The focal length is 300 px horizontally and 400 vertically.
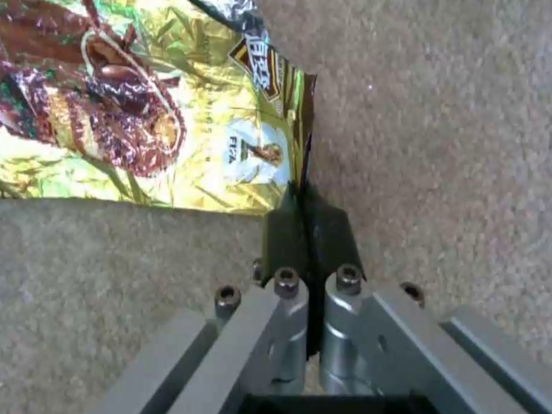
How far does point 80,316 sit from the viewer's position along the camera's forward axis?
4.93 inches

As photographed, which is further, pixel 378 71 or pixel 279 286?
pixel 378 71

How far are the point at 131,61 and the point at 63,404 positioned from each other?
0.367 feet

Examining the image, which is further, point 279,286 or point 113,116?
point 113,116

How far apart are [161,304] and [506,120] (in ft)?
0.518

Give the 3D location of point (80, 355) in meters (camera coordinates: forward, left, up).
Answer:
(0.124, 0.084, -0.048)

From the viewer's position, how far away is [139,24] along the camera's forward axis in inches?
4.54

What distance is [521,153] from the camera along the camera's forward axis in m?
0.124

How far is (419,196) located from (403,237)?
15 millimetres

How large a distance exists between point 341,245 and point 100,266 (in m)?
0.103

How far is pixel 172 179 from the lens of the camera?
0.127 meters

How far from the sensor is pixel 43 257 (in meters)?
0.125

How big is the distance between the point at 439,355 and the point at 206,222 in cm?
9.5

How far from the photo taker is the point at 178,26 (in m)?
0.116

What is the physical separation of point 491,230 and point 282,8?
0.370 ft

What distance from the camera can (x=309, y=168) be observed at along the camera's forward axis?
0.126 m

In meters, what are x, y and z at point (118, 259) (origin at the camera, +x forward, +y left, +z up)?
(0.128, 0.069, -0.017)

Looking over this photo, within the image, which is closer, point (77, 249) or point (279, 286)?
point (279, 286)

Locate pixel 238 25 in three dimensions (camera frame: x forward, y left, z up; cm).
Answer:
(11.6, 1.5, 5.4)

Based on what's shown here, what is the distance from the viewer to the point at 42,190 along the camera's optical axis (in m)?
0.126

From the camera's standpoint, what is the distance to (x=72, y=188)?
126 mm
